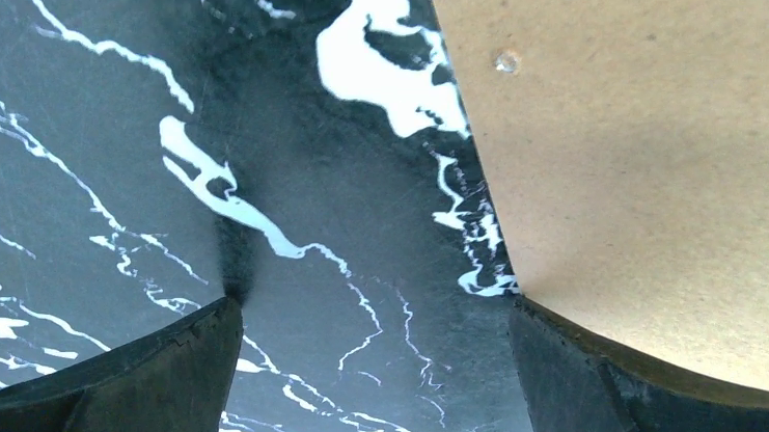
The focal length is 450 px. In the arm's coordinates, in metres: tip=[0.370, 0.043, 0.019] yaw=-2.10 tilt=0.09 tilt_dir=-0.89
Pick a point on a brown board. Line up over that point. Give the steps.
Brown board: pixel (650, 124)
Spot straight below the gripper: (373, 301)
Error right in the picture ≈ 0.061 m
Error up in the picture ≈ 0.067 m
Picture right, in the arm's axes = (cos(yaw), sin(yaw)) = (cos(-2.10), sin(-2.10)) = (-0.505, -0.863)
Picture up, in the arm's axes = (-sin(yaw), cos(yaw)) = (0.863, -0.505)
Move = error right × picture right + error up × picture up = 0.061 × (-0.505, -0.863) + 0.067 × (0.863, -0.505) = (0.027, -0.086) m
Target = tip + move = (0.370, 0.043) + (0.027, -0.086) = (0.397, -0.043) m
Length of the move = √(0.027² + (-0.086)²) = 0.090 m
Lined up before moving (within 0.02 m)? 0.090 ≥ 0.02, so no
